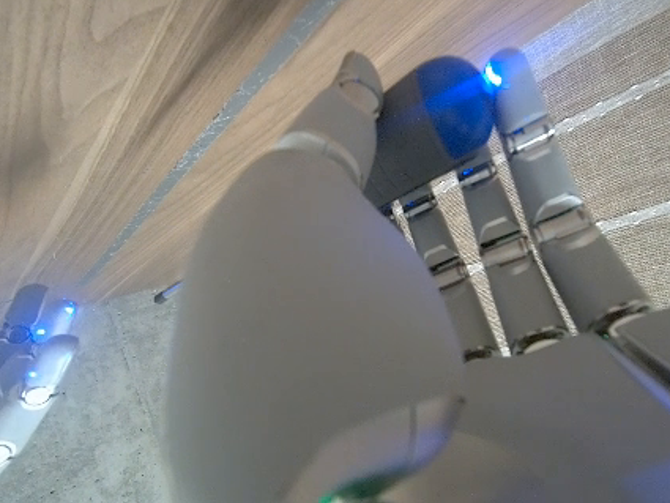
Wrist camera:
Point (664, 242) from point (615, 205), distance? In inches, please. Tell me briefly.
2.1 inches

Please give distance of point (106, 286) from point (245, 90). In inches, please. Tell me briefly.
Around 25.1 inches, point to point.

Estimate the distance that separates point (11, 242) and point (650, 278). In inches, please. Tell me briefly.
Estimated: 25.7 inches.

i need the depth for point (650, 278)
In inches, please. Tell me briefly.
12.5 inches or so.

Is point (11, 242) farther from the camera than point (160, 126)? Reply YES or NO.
YES.

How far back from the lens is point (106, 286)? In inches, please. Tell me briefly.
29.6 inches from the camera.

